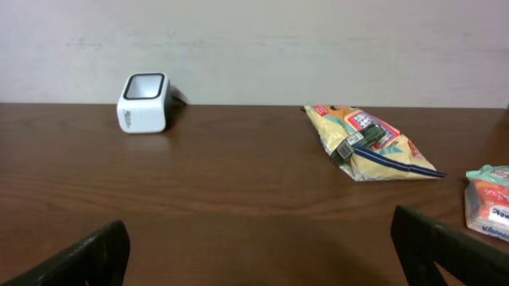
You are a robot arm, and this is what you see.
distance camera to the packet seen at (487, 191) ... 30 centimeters.
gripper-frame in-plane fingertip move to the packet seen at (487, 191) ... Right: 28 centimeters; down: 11 centimeters.
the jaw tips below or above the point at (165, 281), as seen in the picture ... Above.
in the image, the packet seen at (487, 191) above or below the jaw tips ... Above.
